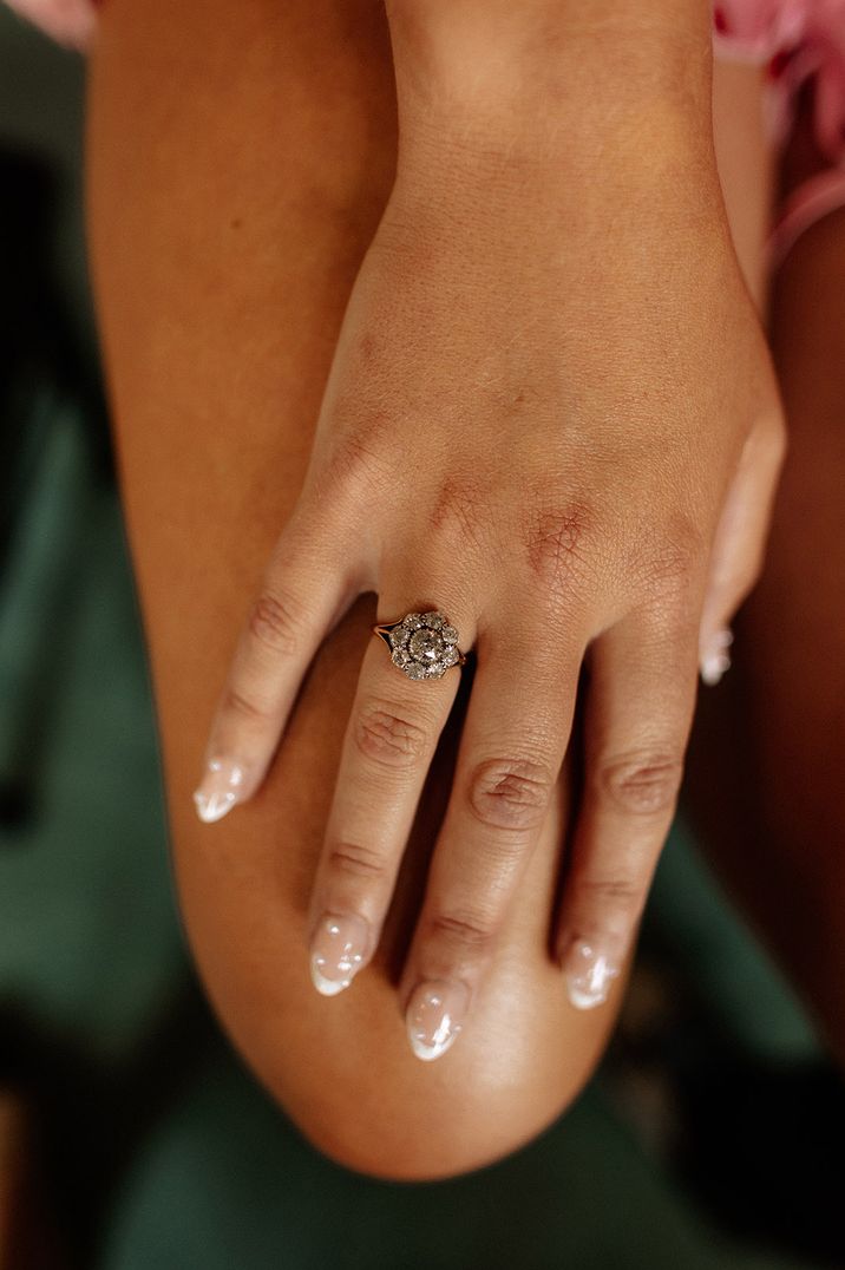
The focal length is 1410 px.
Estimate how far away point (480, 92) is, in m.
0.286
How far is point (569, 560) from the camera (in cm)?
27.4
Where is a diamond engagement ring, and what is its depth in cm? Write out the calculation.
Position in the image: (423, 645)
Opposite edges: (373, 628), (465, 659)
Span in the image = √((465 − 373)² + (659 − 628)²) = 97 px
Actual span ≈ 1.9 cm
Depth = focal length × actual span ÷ span in the image = 1410 × 1.9 ÷ 97 = 27.6 cm
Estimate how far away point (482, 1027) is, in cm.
29.5
